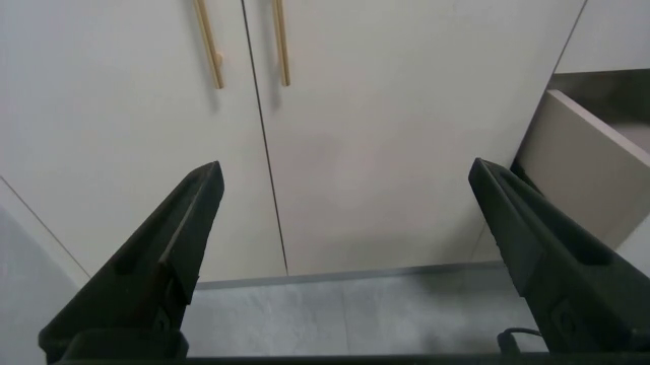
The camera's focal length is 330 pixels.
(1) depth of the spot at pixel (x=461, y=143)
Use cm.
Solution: The camera is 45.4cm from the spot at pixel (x=461, y=143).
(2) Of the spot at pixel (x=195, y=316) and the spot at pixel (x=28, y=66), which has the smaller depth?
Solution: The spot at pixel (x=28, y=66) is closest.
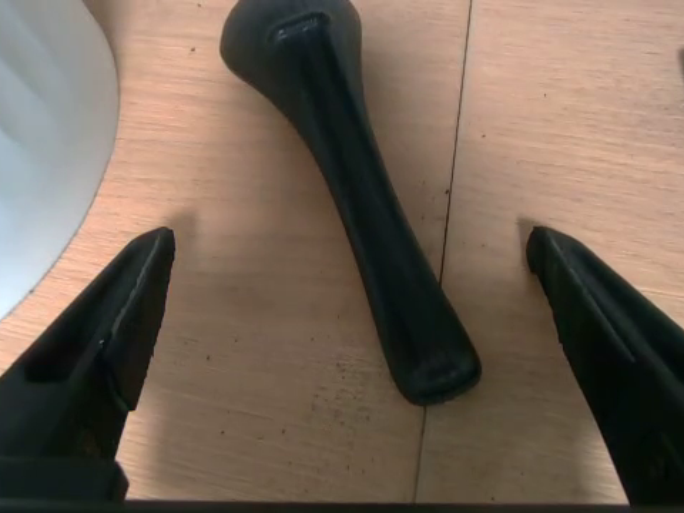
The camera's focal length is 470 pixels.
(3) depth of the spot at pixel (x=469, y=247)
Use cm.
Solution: The camera is 14.1cm from the spot at pixel (x=469, y=247).
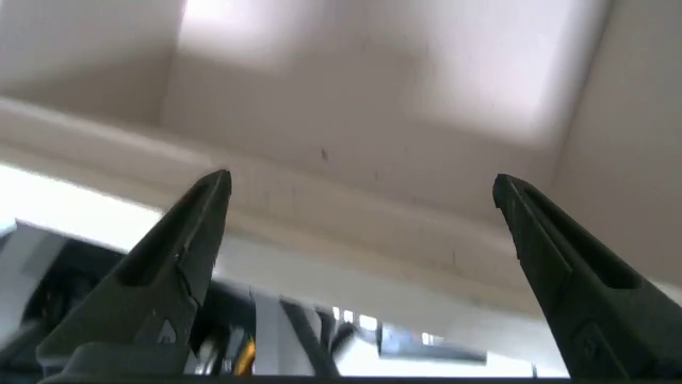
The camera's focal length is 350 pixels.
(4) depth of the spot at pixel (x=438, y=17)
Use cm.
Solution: The camera is 26.3cm from the spot at pixel (x=438, y=17).
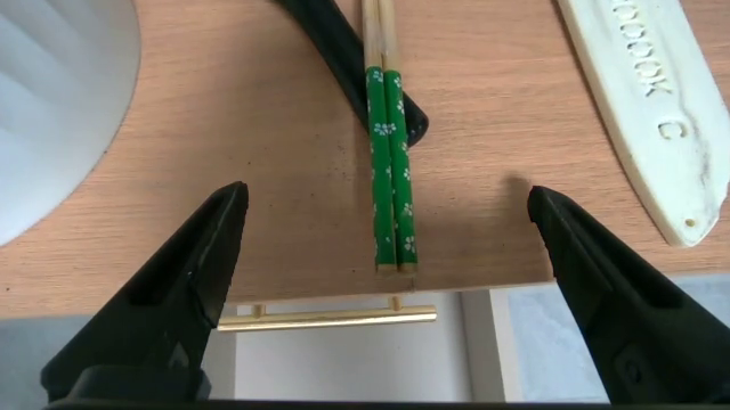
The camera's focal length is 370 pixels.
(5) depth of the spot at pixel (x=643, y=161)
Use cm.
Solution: The camera is 14.5cm from the spot at pixel (x=643, y=161).
